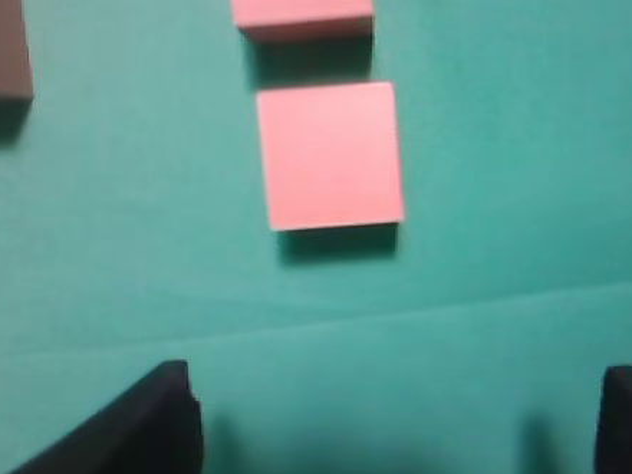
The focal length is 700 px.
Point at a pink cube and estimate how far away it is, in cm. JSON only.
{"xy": [329, 152], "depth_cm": 15.1}
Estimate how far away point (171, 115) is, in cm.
17.8
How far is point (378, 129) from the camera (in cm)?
15.1
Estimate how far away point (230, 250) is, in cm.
18.2
